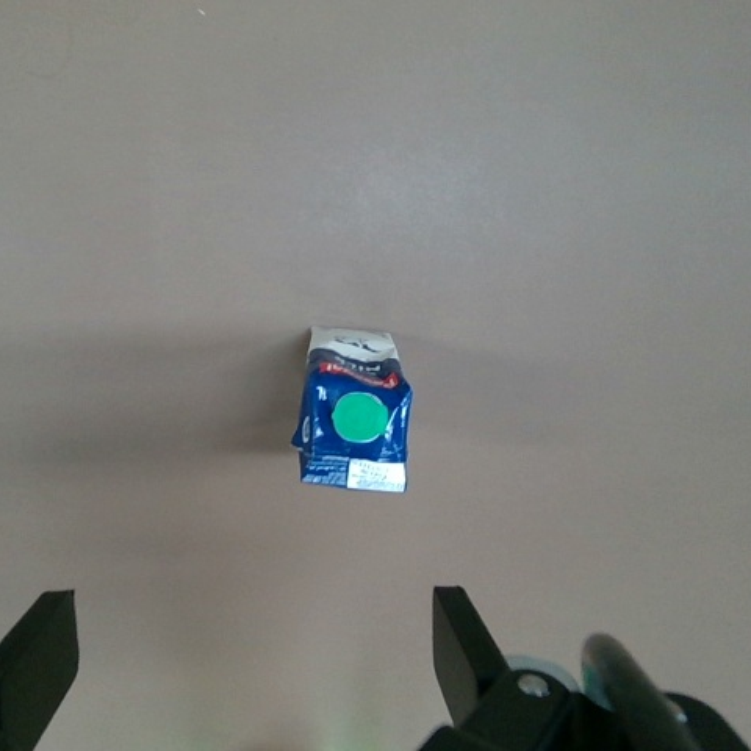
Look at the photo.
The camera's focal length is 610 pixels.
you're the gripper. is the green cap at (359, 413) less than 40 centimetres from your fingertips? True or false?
True.

